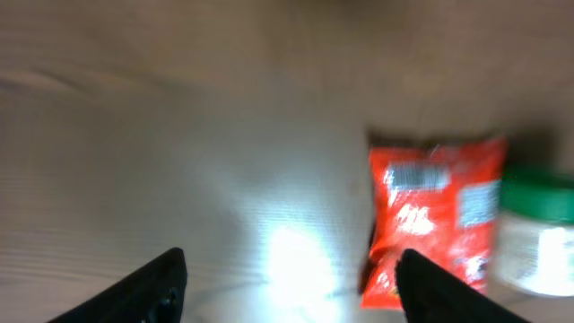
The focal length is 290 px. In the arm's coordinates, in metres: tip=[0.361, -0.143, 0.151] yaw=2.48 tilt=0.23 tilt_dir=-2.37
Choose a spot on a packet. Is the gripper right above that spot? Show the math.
Packet: pixel (434, 215)
Spot straight below the gripper: (282, 159)
Offset right in the image ≈ 0.116 m
Offset up in the image ≈ -0.035 m
Image right, in the arm's axes = (cos(yaw), sin(yaw)) = (cos(2.48), sin(2.48)) = (-0.789, 0.614)
Image up, in the arm's axes = (-sin(yaw), cos(yaw)) = (-0.614, -0.789)
Move = offset right · image right + offset up · image up = 0.116 · (-0.789, 0.614) + (-0.035) · (-0.614, -0.789) = (-0.070, 0.099) m
New position = tip + move = (0.361, -0.143) + (-0.070, 0.099) = (0.291, -0.044) m
Distance to move = √((-0.070)² + 0.099²) = 0.121 m
Lined up (within 0.02 m)? 0.121 ≥ 0.02, so no
